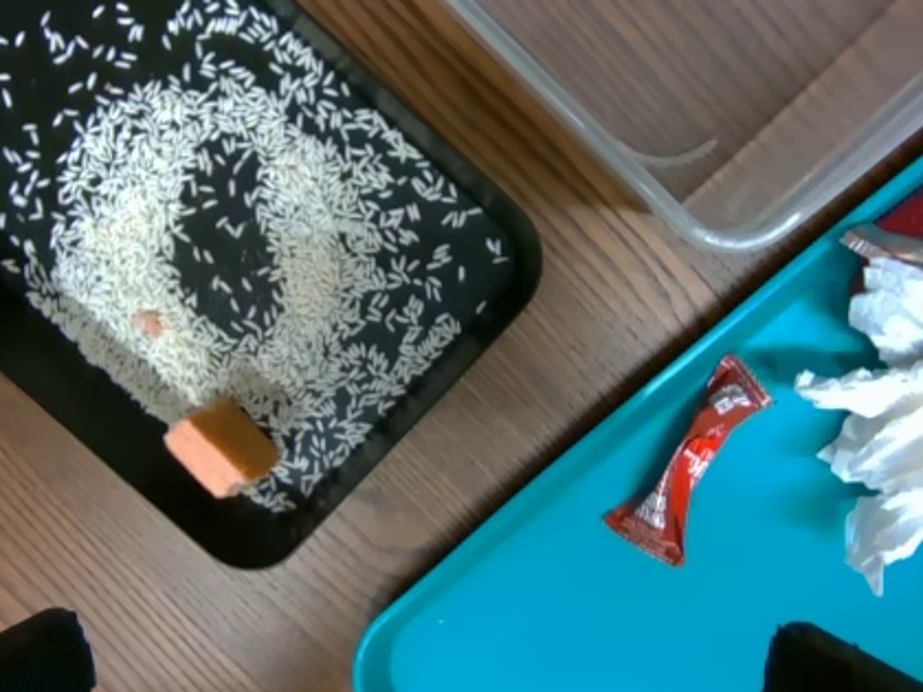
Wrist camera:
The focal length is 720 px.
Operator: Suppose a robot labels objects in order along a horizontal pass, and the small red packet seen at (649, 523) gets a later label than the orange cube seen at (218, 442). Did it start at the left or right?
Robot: left
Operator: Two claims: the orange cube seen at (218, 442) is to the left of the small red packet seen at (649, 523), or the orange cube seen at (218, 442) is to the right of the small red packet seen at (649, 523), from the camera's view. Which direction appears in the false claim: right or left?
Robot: right
